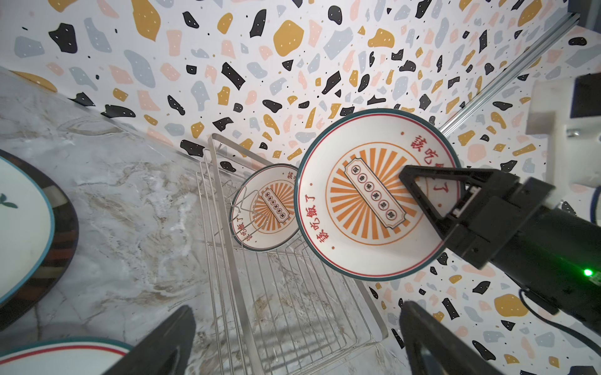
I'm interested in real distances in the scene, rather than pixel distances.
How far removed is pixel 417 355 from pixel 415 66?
2.272 feet

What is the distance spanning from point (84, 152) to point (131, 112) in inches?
5.59

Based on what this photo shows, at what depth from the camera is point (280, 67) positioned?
0.464 meters

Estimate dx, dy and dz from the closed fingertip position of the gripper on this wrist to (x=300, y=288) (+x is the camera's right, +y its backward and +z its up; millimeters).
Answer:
(8, -370, -143)

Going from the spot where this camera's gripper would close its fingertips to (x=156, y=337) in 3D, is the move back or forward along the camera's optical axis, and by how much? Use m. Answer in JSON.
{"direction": "back", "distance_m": 0.021}

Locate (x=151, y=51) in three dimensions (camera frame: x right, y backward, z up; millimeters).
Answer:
(-259, -374, 240)

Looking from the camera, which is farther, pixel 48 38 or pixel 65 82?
pixel 65 82

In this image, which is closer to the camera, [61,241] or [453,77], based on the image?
[61,241]

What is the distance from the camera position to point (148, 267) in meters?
0.279

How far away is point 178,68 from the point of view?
40.4cm

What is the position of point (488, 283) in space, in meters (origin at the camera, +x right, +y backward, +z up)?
(0.525, -0.575, -0.227)

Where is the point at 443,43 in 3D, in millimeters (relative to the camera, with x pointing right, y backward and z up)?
(395, -565, 382)

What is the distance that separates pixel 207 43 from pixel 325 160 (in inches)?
13.07

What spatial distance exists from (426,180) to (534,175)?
26.11 inches

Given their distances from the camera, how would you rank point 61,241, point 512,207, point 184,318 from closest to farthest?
1. point 184,318
2. point 512,207
3. point 61,241

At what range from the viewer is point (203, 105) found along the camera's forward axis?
46.1cm

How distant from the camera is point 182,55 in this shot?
1.286ft

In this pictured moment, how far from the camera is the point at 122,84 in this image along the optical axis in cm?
39.0

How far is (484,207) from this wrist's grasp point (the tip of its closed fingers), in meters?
0.151

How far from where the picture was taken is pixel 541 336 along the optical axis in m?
0.493

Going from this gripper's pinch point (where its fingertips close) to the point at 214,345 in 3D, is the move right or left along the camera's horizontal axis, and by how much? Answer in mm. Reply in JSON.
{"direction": "left", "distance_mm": 108}

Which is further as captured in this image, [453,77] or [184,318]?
[453,77]

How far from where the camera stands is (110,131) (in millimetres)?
374

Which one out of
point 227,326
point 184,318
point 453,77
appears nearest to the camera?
point 184,318

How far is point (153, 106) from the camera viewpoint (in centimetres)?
43.0

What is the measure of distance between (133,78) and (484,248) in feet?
1.806

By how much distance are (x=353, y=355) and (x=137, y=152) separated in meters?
0.575
